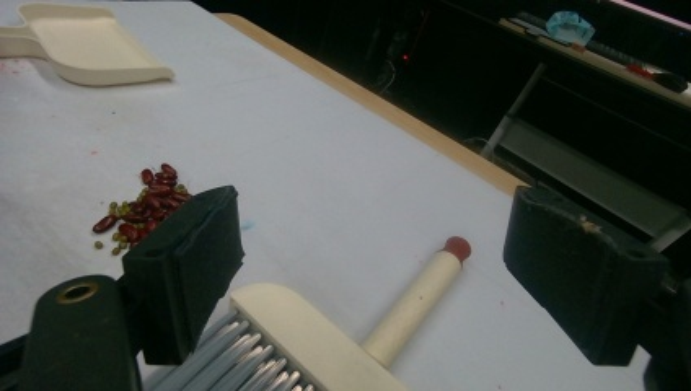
The image puts pixel (370,326) at a depth of 0.231 m.
The depth of pixel (470,116) is 1.721 m.
Between pixel (413,83) and pixel (364,153), the one that lies farther from the camera is pixel (413,83).
The depth at pixel (644,157) is 1.343 m.
The estimated depth of pixel (651,101) from the camera is 0.876 m.
The depth at pixel (414,214) is 0.336 m.
